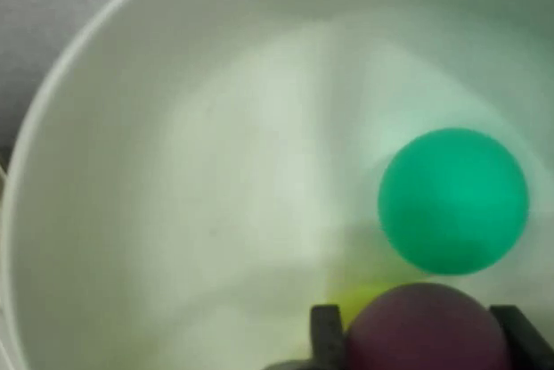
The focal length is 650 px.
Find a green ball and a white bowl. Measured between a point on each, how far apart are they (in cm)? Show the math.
Green ball: at (452, 191), depth ~ 18.2 cm
White bowl: at (281, 54), depth ~ 18.3 cm
Difference across the image ~ 6.1 cm
Depth difference = 18.3 - 18.2 = 0.1 cm
Total distance = sqrt(difference across the image**2 + depth difference**2) = sqrt(6.1**2 + 0.1**2) = 6.1 cm
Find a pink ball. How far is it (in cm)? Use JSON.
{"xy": [427, 353], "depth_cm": 14.5}
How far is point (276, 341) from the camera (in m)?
0.221
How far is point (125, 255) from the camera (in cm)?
19.6
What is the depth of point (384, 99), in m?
0.192
